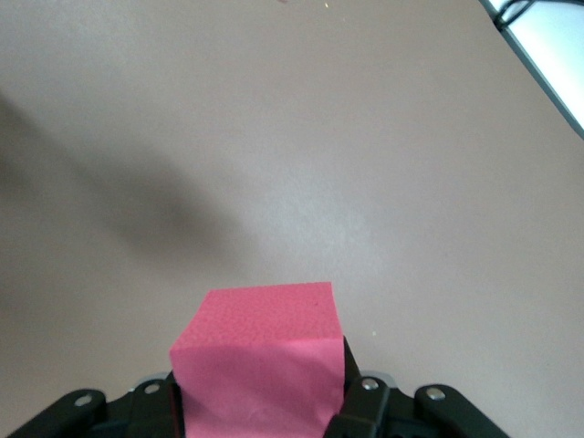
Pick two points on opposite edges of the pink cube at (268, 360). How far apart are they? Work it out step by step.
Actual size ~ 5.6 cm
Opposite edges: (171, 360), (343, 360)
Apparent size = 343 - 171 = 172 px
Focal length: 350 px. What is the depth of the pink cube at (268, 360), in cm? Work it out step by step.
Distance = focal length * actual size / apparent size = 350 * 5.6 / 172 = 11.4 cm
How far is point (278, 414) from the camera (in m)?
0.113
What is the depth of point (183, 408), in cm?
12.1
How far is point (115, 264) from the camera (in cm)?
34.7
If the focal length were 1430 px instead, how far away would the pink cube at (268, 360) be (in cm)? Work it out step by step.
Distance = focal length * actual size / apparent size = 1430 * 5.6 / 172 = 46.6 cm
